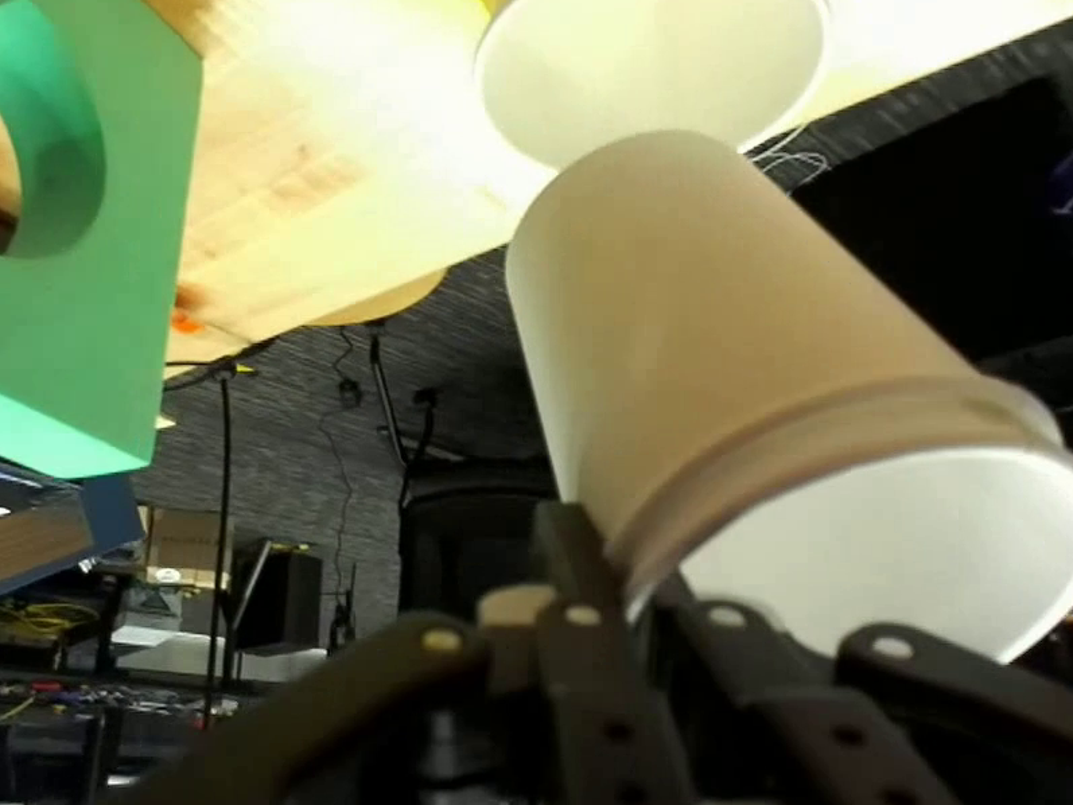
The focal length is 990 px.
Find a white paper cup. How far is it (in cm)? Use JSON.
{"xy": [800, 461], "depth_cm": 12.8}
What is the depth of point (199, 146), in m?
0.389
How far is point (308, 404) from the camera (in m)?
3.136
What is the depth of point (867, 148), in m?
2.037
